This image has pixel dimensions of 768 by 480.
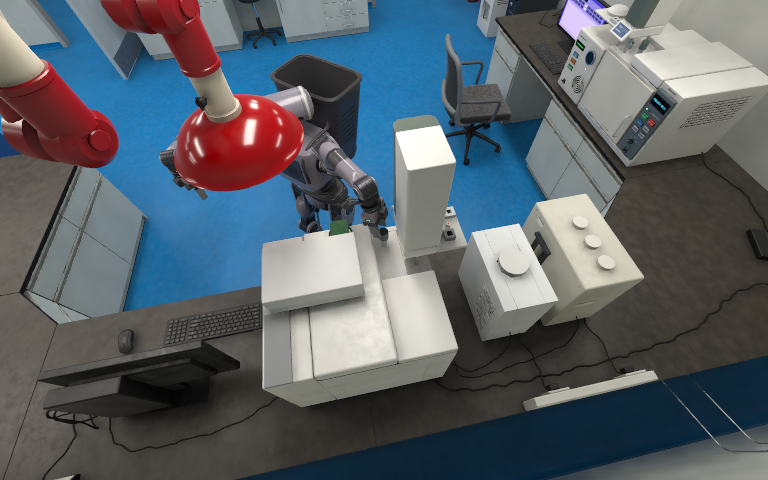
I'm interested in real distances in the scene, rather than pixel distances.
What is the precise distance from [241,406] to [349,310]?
71.8cm

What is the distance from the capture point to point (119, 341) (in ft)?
4.85

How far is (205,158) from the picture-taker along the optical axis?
82.4 centimetres

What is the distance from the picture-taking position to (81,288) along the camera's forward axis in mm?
2080

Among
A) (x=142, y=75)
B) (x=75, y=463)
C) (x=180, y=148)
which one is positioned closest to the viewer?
(x=180, y=148)

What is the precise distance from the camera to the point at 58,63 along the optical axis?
4.38 m

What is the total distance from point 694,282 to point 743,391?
44.34 inches

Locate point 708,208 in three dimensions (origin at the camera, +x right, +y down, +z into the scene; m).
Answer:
(1.769, -0.172, 1.806)

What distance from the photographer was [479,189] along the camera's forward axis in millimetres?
2971

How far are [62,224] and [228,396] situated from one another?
1.65 m

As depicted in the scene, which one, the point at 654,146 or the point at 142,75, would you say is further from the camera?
the point at 142,75

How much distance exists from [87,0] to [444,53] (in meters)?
4.06

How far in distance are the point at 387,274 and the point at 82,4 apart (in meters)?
4.79

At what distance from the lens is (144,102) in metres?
3.85

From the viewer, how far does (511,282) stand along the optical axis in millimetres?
1204

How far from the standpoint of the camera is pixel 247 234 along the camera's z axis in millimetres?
2791

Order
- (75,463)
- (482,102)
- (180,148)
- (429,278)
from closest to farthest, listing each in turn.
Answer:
(180,148) < (429,278) < (75,463) < (482,102)

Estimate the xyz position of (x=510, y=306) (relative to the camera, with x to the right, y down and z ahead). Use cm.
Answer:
(44.1, 23.2, 115.5)

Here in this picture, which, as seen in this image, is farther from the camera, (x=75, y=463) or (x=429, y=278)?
(x=75, y=463)

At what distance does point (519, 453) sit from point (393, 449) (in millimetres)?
723

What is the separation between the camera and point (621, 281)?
1155 millimetres

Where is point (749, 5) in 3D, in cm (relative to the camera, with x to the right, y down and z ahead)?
(225.2, -144.5, 204.1)

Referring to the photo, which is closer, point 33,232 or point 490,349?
point 490,349
